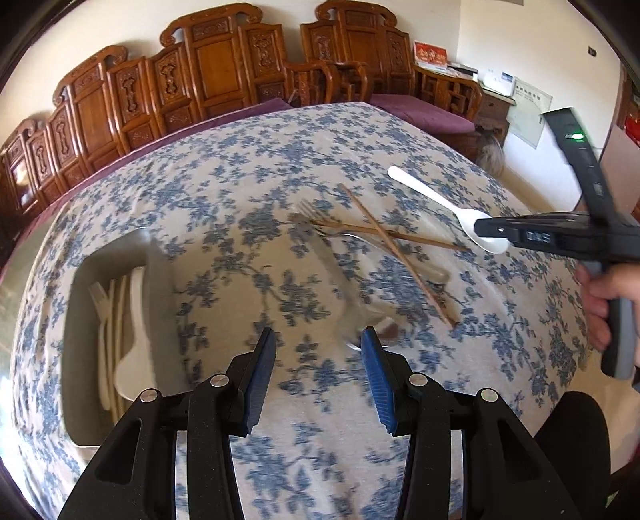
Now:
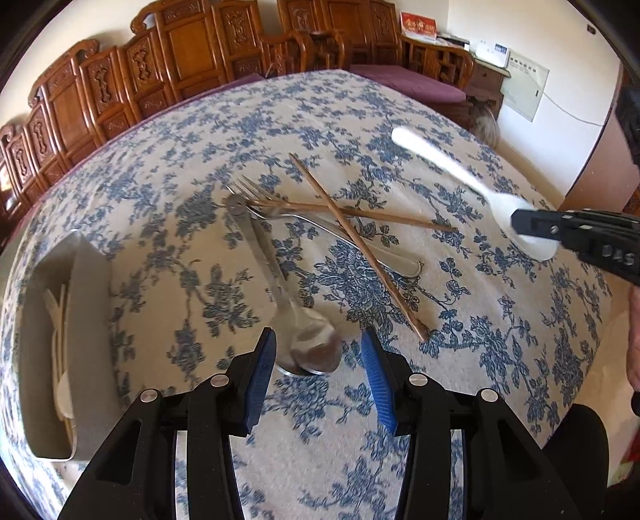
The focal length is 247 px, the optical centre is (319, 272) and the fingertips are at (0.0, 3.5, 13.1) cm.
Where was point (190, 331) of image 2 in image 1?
[268, 323]
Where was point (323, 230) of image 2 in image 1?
[373, 247]
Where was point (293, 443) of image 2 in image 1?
[362, 408]
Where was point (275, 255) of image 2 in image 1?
[338, 265]
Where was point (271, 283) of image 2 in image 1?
[339, 285]
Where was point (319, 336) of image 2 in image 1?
[378, 325]
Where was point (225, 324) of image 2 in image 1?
[300, 317]
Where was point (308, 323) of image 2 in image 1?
[370, 315]
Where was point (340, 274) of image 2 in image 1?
[389, 280]
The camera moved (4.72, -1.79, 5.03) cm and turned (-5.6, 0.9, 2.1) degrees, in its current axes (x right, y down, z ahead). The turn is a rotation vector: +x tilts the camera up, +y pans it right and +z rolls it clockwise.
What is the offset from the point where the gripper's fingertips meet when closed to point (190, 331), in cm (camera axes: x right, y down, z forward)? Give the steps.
Match in image 1: (268, 323)
Lens distortion: too large to triangulate
Depth: about 15.5 cm
Right of the camera: about -9.2 cm
Down from the camera: about 4.2 cm
From the fingertips = (right, down, depth) - fingertips = (-9.2, 4.2, 15.5) - (0.0, 3.5, 13.1) = (-9.2, 0.7, 2.4) cm
Between the fingers? no
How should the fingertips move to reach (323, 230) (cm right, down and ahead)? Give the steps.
Match in image 1: (373, 247)
Lens distortion: small
Corrected for the turn = (373, 247) rotated by (5.6, -0.9, -2.1) degrees = (368, 220)
Shift in x = 368 - 323 = 45 px
Pixels from centre = 368 - 319 = 49 px
Depth = (focal length * move right - pixels from centre * move ahead) / shift = (247 * 4.72 - 49 * 5.03) / 45 = (1165.84 - 246.47) / 45 = 919.37 / 45 = 20.4 cm
Right of the camera = (x - centre x) * depth / focal length = (323 - 319) * 20.4 / 247 = 0.3 cm
Down from the camera = (y - centre y) * depth / focal length = (230 - 272) * 20.4 / 247 = -3.5 cm
From the fingertips = (right, down, depth) - fingertips = (0.3, -3.5, 20.4) - (0.0, 3.5, 13.1) = (0.3, -7.0, 7.3) cm
Between the fingers? no
